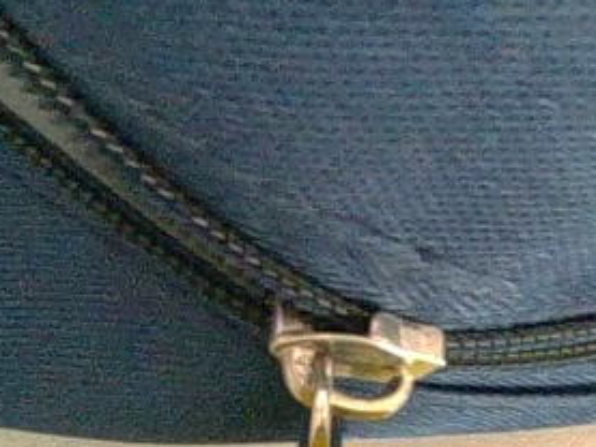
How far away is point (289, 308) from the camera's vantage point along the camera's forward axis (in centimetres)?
9.1

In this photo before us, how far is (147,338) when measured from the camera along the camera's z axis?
0.342ft

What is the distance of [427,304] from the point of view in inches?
3.56

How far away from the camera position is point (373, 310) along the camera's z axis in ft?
0.296

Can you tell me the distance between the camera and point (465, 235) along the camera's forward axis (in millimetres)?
84

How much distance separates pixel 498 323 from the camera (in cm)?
9.7

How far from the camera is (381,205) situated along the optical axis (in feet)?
0.267
